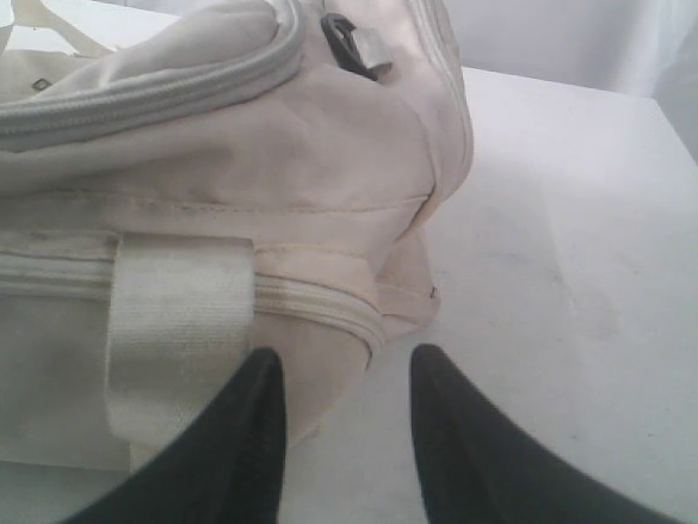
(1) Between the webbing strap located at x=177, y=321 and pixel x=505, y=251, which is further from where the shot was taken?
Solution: Farther: pixel x=505, y=251
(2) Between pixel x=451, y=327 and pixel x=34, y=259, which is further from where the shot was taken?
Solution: Farther: pixel x=451, y=327
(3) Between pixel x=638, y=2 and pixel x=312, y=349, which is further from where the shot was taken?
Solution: Farther: pixel x=638, y=2
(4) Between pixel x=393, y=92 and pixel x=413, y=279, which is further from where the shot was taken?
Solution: Farther: pixel x=413, y=279
